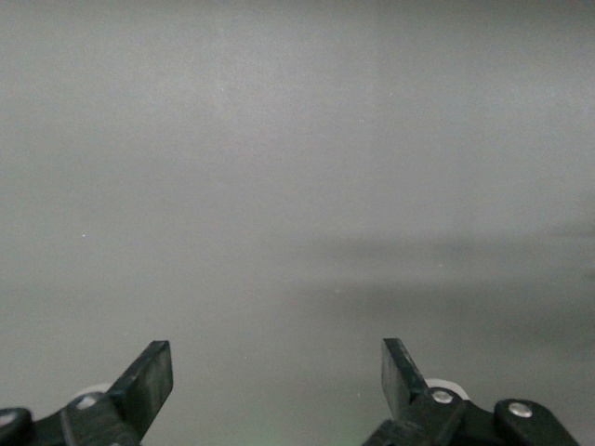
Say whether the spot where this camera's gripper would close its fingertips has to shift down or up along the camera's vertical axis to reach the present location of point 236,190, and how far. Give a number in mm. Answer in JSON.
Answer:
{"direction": "up", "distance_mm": 114}

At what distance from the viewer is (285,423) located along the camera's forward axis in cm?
59.6

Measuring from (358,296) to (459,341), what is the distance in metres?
0.18

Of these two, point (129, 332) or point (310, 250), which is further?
point (129, 332)

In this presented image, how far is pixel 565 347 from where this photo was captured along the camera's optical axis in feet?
1.82

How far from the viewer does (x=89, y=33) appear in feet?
1.58

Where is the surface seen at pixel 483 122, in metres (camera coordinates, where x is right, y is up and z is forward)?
(0.251, 0.144, 0.490)

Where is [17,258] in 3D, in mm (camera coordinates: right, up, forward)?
(-436, -49, 550)

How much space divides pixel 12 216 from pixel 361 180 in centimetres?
52.1

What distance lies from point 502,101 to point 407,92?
5.09 inches

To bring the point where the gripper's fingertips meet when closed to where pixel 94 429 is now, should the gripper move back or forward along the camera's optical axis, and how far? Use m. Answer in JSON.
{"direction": "back", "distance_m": 0.075}

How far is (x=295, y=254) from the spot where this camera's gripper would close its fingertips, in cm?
37.3

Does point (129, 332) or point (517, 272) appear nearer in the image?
point (517, 272)

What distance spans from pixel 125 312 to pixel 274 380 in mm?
260

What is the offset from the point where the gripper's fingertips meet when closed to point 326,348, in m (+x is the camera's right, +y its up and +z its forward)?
(0.052, -0.130, 0.403)

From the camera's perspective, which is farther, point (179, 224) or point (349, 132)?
point (179, 224)

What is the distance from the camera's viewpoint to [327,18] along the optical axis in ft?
1.54

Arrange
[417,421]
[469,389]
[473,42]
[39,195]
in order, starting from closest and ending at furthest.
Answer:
[417,421], [473,42], [39,195], [469,389]

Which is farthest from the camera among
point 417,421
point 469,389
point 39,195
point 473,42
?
point 469,389

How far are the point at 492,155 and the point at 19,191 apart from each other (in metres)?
0.69

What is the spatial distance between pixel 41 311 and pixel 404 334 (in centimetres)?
57.5

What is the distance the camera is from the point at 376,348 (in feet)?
1.85

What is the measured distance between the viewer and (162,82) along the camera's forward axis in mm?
491

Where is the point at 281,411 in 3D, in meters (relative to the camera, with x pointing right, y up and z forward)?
(-0.032, -0.304, 0.592)

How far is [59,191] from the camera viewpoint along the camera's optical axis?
527mm

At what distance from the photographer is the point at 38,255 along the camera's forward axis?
0.55 m

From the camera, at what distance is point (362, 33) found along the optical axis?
47.2cm
